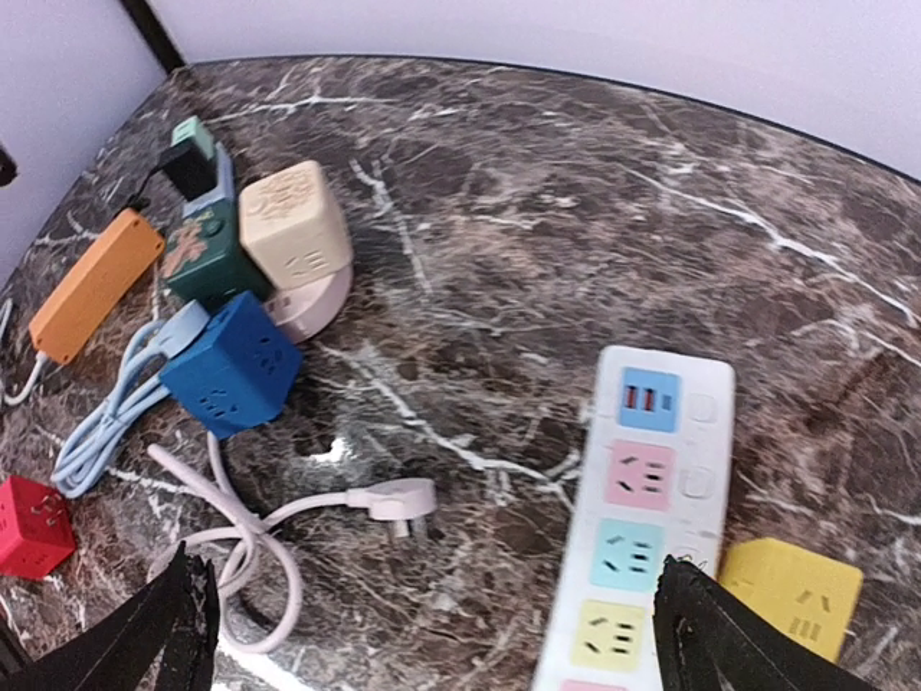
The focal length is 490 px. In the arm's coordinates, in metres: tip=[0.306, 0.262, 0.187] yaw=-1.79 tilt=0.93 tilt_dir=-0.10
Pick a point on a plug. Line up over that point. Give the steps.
Plug: at (397, 503)
Spot straight below the gripper: (500, 586)
Offset right in the image ≈ -0.049 m
Offset up in the image ≈ 0.044 m
Image right, in the arm's axes = (cos(yaw), sin(yaw)) = (cos(-1.79), sin(-1.79)) = (-0.217, -0.976)
Image up, in the arm's axes = (-sin(yaw), cos(yaw)) = (0.976, -0.217)
Move = offset right × image right + offset up × image up = -0.049 × (-0.217, -0.976) + 0.044 × (0.976, -0.217) = (0.054, 0.038) m
Target = tip + move = (0.306, 0.262) + (0.054, 0.038) = (0.360, 0.300) m
Distance to move = √(0.054² + 0.038²) = 0.066 m
Lined up already (within 0.02 m)? 0.066 ≥ 0.02, so no
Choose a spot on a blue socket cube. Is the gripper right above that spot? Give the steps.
Blue socket cube: at (232, 380)
Spot straight below the gripper: (500, 586)
Offset right in the image ≈ -0.138 m
Offset up in the image ≈ 0.104 m
Image right, in the arm's axes = (cos(yaw), sin(yaw)) = (cos(-1.79), sin(-1.79)) = (-0.217, -0.976)
Image up, in the arm's axes = (-sin(yaw), cos(yaw)) = (0.976, -0.217)
Move = offset right × image right + offset up × image up = -0.138 × (-0.217, -0.976) + 0.104 × (0.976, -0.217) = (0.131, 0.112) m
Target = tip + move = (0.306, 0.262) + (0.131, 0.112) = (0.437, 0.374) m
Distance to move = √(0.131² + 0.112²) = 0.172 m
Lined up (within 0.02 m)? 0.172 ≥ 0.02, so no
